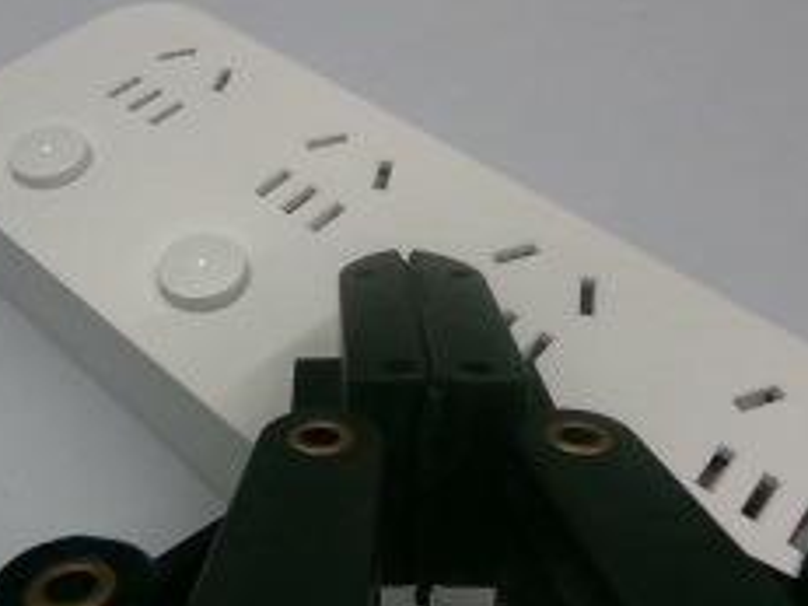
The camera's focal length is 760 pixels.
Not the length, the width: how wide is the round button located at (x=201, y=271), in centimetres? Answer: My estimate is 1.4 centimetres.
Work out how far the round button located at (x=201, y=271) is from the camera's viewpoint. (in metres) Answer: It's roughly 0.123 metres from the lens.
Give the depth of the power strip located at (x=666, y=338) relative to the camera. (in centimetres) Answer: It's roughly 11.7 centimetres from the lens.
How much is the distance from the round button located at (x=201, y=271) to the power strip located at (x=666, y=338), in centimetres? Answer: Approximately 7.4 centimetres.
